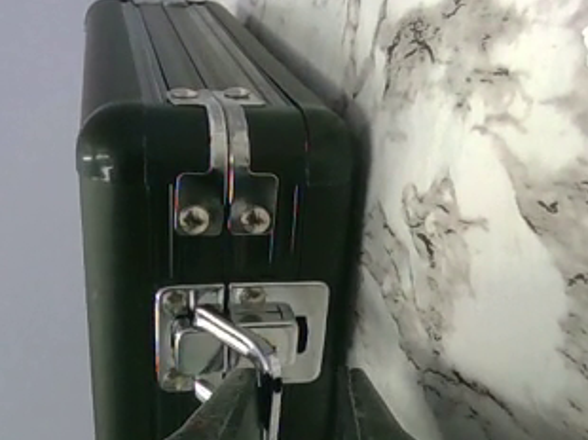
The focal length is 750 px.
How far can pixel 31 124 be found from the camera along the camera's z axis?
2.018 feet

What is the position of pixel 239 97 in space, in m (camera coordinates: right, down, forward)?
(-0.012, -0.028, 0.178)

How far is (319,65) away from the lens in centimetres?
22.0

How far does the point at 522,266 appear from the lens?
0.357ft

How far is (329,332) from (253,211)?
40mm

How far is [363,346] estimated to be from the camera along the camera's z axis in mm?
182

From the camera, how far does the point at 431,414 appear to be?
14.2 cm

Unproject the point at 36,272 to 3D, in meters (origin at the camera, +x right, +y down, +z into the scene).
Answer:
(-0.214, 0.044, 0.630)

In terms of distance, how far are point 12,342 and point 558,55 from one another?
612 millimetres

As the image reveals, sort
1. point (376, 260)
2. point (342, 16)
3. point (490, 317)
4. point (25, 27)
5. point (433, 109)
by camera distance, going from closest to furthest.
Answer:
1. point (490, 317)
2. point (433, 109)
3. point (376, 260)
4. point (342, 16)
5. point (25, 27)

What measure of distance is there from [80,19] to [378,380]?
0.519 meters

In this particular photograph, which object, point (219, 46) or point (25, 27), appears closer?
point (219, 46)

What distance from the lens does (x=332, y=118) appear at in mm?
174

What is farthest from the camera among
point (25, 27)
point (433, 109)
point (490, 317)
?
point (25, 27)

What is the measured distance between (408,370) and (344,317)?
0.141 feet

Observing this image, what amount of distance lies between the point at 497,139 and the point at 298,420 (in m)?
0.104

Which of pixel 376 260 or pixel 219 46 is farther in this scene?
pixel 219 46

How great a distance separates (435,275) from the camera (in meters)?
0.142

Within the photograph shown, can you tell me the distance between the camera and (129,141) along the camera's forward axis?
161 millimetres

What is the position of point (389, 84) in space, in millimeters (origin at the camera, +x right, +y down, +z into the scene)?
(21, -29, 164)

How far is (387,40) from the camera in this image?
165 millimetres

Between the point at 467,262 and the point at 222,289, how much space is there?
0.066 metres

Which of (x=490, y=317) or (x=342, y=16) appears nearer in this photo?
(x=490, y=317)
